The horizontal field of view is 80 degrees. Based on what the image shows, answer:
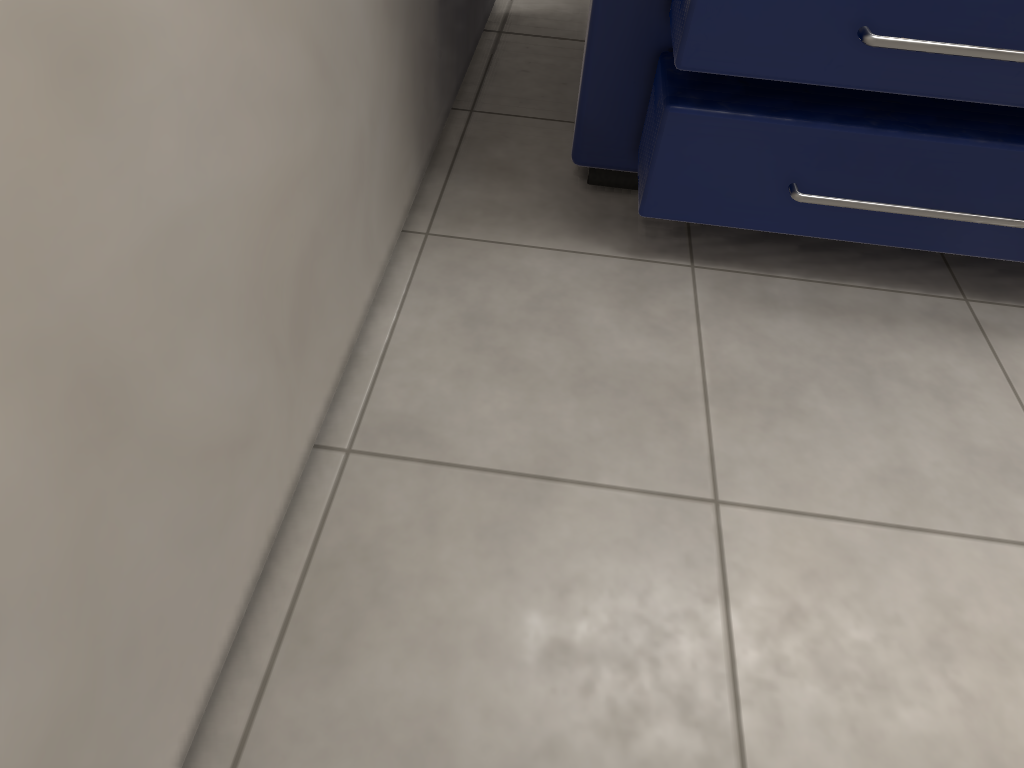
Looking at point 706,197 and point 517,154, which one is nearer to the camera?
point 706,197

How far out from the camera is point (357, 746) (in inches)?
29.01

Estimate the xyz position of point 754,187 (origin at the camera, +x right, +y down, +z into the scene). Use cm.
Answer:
(47.8, -38.7, 120.9)

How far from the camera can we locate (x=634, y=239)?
4.667 ft

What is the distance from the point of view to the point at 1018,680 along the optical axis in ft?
2.718

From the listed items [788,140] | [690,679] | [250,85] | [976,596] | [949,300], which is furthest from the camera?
[949,300]

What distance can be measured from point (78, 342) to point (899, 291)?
1.488 meters

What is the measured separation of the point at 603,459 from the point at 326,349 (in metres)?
0.494

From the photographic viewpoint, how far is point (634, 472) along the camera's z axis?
39.75 inches

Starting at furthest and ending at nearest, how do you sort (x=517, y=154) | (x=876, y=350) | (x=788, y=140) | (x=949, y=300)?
(x=517, y=154) > (x=949, y=300) > (x=876, y=350) > (x=788, y=140)

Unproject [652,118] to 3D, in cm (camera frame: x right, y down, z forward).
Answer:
(28.9, -54.6, 126.1)

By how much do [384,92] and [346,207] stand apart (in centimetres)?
27.9

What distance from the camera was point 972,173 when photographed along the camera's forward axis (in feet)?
3.722

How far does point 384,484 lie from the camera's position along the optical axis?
970mm

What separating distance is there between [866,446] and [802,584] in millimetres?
317

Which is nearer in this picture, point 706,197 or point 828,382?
point 828,382

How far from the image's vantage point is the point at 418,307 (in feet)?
4.054

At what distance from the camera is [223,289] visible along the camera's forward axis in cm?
66.7

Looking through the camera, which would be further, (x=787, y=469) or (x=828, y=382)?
(x=828, y=382)

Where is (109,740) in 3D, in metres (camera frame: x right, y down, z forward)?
(-0.375, 0.332, 0.572)

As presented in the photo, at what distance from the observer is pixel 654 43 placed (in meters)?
1.274

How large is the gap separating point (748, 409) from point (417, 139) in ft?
3.123

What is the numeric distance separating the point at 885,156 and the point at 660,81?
0.441 meters
